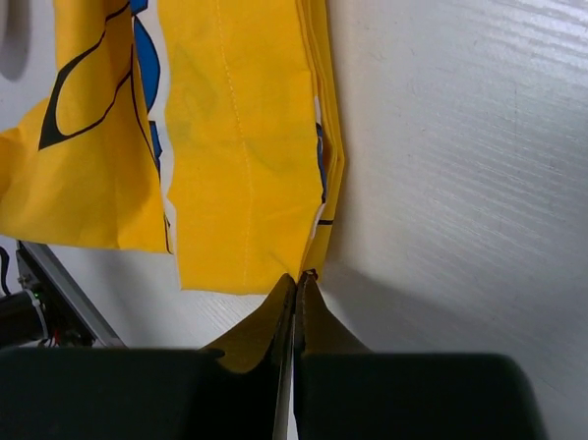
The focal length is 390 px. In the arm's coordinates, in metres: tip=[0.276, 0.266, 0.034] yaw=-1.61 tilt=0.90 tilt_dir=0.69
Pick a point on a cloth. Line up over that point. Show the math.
Cloth: pixel (245, 147)
Going straight down, the gripper lands at: (335, 269)
Error right in the image ~ -0.036 m
Error up in the image ~ 0.051 m
Image right, in the arm's axes = (cos(yaw), sin(yaw)) = (cos(-1.61), sin(-1.61)) = (-0.039, -0.999)
Image up, in the arm's axes = (-sin(yaw), cos(yaw)) = (0.999, -0.039)
Move = error right * image right + error up * image up = -0.036 * (-0.039, -0.999) + 0.051 * (0.999, -0.039) = (0.052, 0.034) m
Target = tip + move = (0.276, 0.266) + (0.052, 0.034) = (0.328, 0.300) m
Length of the move = sqrt(0.052**2 + 0.034**2) = 0.062 m
Lined up before the move (within 0.02 m)? 0.062 >= 0.02, so no
